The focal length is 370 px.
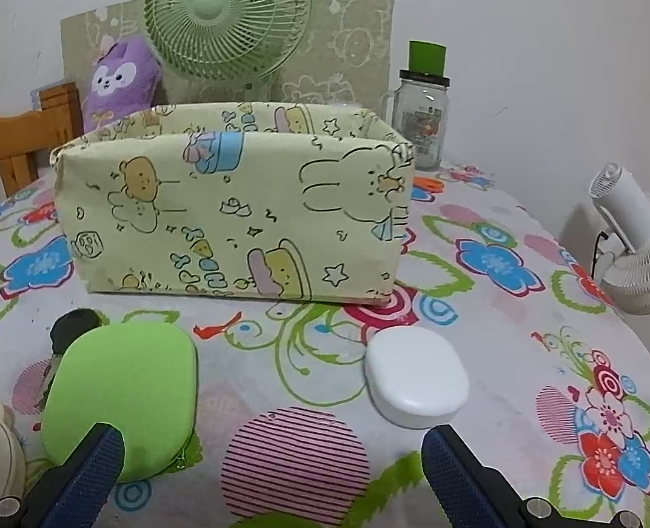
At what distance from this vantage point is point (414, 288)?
24.5 centimetres

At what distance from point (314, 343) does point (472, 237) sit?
0.696ft

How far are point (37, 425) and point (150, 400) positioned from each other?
6.1cm

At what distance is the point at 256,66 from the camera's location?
40.3 centimetres

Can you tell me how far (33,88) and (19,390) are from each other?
72.2 cm

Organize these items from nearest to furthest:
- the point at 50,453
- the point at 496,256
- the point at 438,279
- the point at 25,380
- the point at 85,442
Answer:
1. the point at 85,442
2. the point at 50,453
3. the point at 25,380
4. the point at 438,279
5. the point at 496,256

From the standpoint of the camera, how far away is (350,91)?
0.599 m

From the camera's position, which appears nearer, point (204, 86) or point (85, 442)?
point (85, 442)

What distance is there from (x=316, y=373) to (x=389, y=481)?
6.5 cm

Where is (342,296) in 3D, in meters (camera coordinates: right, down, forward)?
(0.010, 0.018, 0.214)

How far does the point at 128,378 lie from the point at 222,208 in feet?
0.311

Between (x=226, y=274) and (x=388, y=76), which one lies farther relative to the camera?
(x=388, y=76)

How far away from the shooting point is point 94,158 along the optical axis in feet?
0.523

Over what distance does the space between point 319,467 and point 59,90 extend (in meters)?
0.733

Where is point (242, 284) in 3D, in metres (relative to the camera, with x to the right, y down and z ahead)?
(-0.047, 0.011, 0.207)

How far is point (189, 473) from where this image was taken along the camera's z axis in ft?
0.393

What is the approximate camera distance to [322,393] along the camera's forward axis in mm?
163

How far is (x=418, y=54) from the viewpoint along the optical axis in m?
0.449

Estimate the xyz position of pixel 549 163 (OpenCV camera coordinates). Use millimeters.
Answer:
(465, -222, 653)

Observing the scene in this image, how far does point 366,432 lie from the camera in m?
0.147

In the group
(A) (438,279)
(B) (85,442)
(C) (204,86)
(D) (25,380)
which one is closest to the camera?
(B) (85,442)

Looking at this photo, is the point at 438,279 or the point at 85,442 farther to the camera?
the point at 438,279

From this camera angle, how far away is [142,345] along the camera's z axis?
0.546 feet
